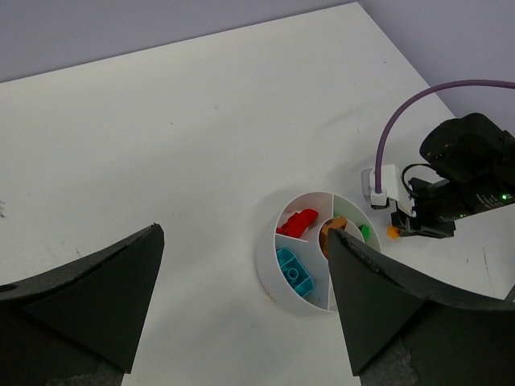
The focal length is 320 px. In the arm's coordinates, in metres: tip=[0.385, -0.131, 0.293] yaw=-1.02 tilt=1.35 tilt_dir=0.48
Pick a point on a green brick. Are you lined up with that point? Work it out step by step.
Green brick: pixel (364, 232)
Where the gripper would land, going straight down: (185, 303)
Error right in the image: about 0.213 m
Error up in the image: about 0.090 m
Image right, in the arm's axes = (cos(yaw), sin(yaw)) = (cos(-1.02), sin(-1.02)) = (0.523, -0.852)
Image up, in the arm's axes = (-sin(yaw), cos(yaw)) = (0.852, 0.523)
Move = error right * image right + error up * image up = 0.213 * (0.523, -0.852) + 0.090 * (0.852, 0.523) = (0.188, -0.134) m
Goal = tip + move = (0.385, -0.131) + (0.188, -0.134) = (0.573, -0.265) m
Length of the move = sqrt(0.188^2 + (-0.134)^2) = 0.231 m
Lined up (within 0.02 m)? 0.231 >= 0.02, so no
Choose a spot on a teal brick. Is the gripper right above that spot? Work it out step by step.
Teal brick: pixel (294, 269)
Where the gripper would land, going straight down: (185, 303)
Error right in the image: about 0.121 m
Error up in the image: about 0.039 m
Image right, in the arm's axes = (cos(yaw), sin(yaw)) = (cos(-1.02), sin(-1.02)) = (0.523, -0.852)
Image up, in the arm's axes = (-sin(yaw), cos(yaw)) = (0.852, 0.523)
Move = error right * image right + error up * image up = 0.121 * (0.523, -0.852) + 0.039 * (0.852, 0.523) = (0.097, -0.083) m
Goal = tip + move = (0.385, -0.131) + (0.097, -0.083) = (0.482, -0.214) m
Length of the move = sqrt(0.097^2 + (-0.083)^2) = 0.128 m
Lined up (within 0.02 m)? 0.128 >= 0.02, so no
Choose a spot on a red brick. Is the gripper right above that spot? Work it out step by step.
Red brick: pixel (299, 222)
Where the gripper would land, going straight down: (185, 303)
Error right in the image: about 0.132 m
Error up in the image: about 0.103 m
Image right, in the arm's axes = (cos(yaw), sin(yaw)) = (cos(-1.02), sin(-1.02)) = (0.523, -0.852)
Image up, in the arm's axes = (-sin(yaw), cos(yaw)) = (0.852, 0.523)
Move = error right * image right + error up * image up = 0.132 * (0.523, -0.852) + 0.103 * (0.852, 0.523) = (0.157, -0.059) m
Goal = tip + move = (0.385, -0.131) + (0.157, -0.059) = (0.542, -0.190) m
Length of the move = sqrt(0.157^2 + (-0.059)^2) = 0.168 m
Lined up (within 0.02 m)? 0.168 >= 0.02, so no
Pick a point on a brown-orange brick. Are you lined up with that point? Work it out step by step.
Brown-orange brick: pixel (339, 222)
Where the gripper would land, going straight down: (185, 303)
Error right in the image: about 0.151 m
Error up in the image: about 0.082 m
Image right, in the arm's axes = (cos(yaw), sin(yaw)) = (cos(-1.02), sin(-1.02)) = (0.523, -0.852)
Image up, in the arm's axes = (-sin(yaw), cos(yaw)) = (0.852, 0.523)
Move = error right * image right + error up * image up = 0.151 * (0.523, -0.852) + 0.082 * (0.852, 0.523) = (0.149, -0.086) m
Goal = tip + move = (0.385, -0.131) + (0.149, -0.086) = (0.534, -0.217) m
Length of the move = sqrt(0.149^2 + (-0.086)^2) = 0.172 m
Lined up (within 0.02 m)? 0.172 >= 0.02, so no
